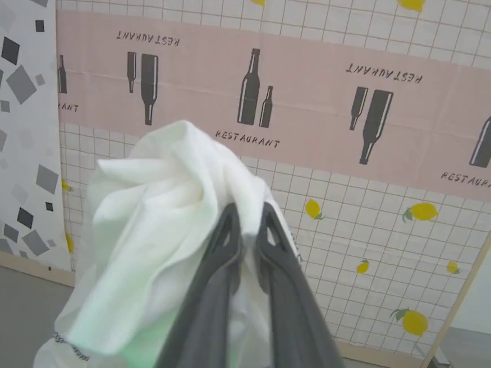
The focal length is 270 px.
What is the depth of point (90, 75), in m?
0.737
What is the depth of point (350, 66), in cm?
63.6
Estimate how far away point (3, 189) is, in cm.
89.9
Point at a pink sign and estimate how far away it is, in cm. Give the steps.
Location: (409, 121)
Endpoints: (283, 161), (306, 40)
Span in pixels = √((306 - 283)² + (161 - 40)²) = 123 px
Physical span ≈ 29.2 cm
Distance from the camera = focal length × physical span / span in pixels = 270 × 29.2 / 123 = 64.1 cm
